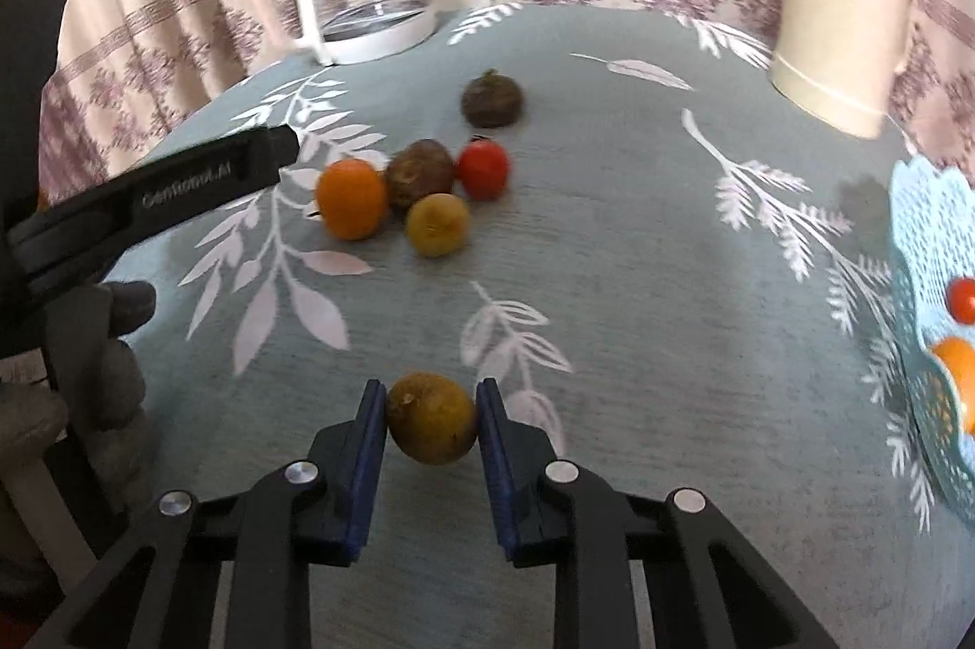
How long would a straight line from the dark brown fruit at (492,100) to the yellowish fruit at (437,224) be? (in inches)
Approximately 4.6 in
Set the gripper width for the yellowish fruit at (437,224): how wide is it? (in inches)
Approximately 1.1 in
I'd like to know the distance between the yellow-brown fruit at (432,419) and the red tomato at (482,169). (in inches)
Approximately 5.2 in
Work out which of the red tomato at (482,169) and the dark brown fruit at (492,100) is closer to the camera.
The red tomato
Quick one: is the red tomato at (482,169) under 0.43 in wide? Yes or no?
No
